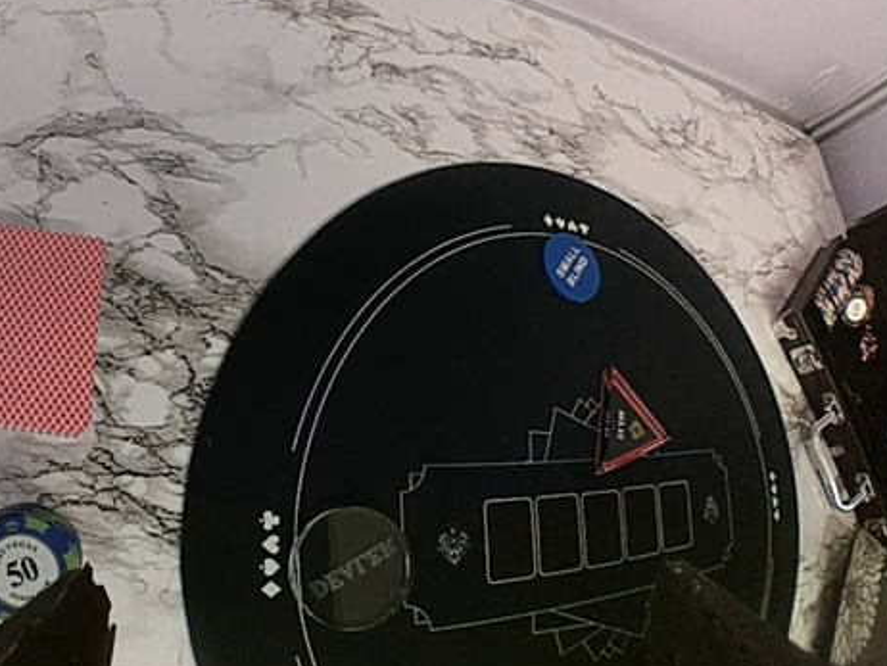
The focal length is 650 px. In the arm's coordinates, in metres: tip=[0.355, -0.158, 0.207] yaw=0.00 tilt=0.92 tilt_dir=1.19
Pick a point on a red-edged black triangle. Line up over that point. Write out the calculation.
Red-edged black triangle: pixel (630, 434)
Going straight down, the gripper lands at: (184, 558)
Offset right in the image: about 0.276 m
Offset up in the image: about 0.068 m
Image right, in the arm's axes = (cos(yaw), sin(yaw)) = (cos(0.00), sin(0.00)) = (1.000, 0.000)
Image up, in the arm's axes = (-sin(yaw), cos(yaw)) = (0.000, 1.000)
Move = offset right * image right + offset up * image up = 0.276 * (1.000, 0.000) + 0.068 * (0.000, 1.000) = (0.276, 0.068) m
New position = tip + move = (0.355, -0.158) + (0.276, 0.068) = (0.631, -0.090) m
Distance to move = sqrt(0.276^2 + 0.068^2) = 0.284 m
Already lined up (within 0.02 m)? 0.284 >= 0.02, so no
